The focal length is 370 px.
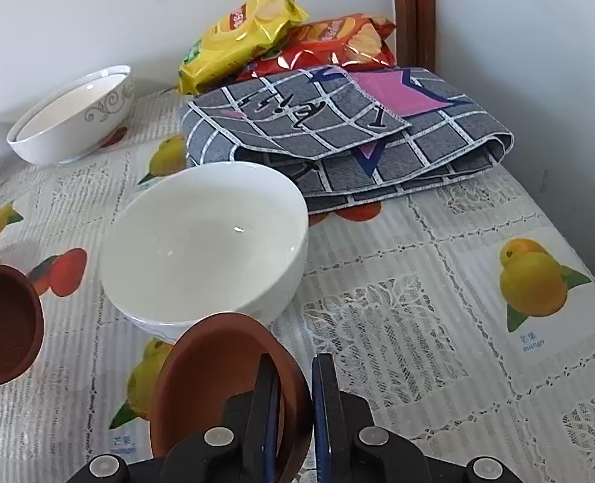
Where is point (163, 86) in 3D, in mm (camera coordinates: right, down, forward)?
(-216, -256, 540)

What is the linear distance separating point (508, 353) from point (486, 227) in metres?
0.103

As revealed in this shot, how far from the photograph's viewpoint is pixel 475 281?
8.66 inches

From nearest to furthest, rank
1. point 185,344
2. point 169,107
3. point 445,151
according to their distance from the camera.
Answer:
1. point 185,344
2. point 445,151
3. point 169,107

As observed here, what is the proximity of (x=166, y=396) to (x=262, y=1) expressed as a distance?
1.460ft

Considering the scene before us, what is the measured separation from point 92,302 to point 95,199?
0.140m

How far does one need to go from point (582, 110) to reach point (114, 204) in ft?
1.606

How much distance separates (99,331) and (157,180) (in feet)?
0.547

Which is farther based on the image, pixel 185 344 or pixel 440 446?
pixel 440 446

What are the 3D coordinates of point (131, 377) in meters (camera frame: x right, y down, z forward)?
(-0.104, 0.083, 0.203)

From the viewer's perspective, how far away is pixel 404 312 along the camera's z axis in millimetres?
212

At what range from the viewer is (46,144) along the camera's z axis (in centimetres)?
35.2

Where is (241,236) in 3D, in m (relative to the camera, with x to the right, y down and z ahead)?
(-0.036, -0.003, 0.233)

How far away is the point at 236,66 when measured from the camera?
1.383 feet

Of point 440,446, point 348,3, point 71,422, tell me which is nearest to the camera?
point 440,446

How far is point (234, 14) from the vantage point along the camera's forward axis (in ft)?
1.355

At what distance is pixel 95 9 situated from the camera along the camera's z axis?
0.420m

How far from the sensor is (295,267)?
7.11 inches

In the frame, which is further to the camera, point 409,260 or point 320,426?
point 409,260

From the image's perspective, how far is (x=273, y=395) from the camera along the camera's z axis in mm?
92

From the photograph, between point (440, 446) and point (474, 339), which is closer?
point (440, 446)

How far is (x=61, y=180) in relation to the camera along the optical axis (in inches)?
14.41

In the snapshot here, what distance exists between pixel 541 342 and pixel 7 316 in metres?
0.323
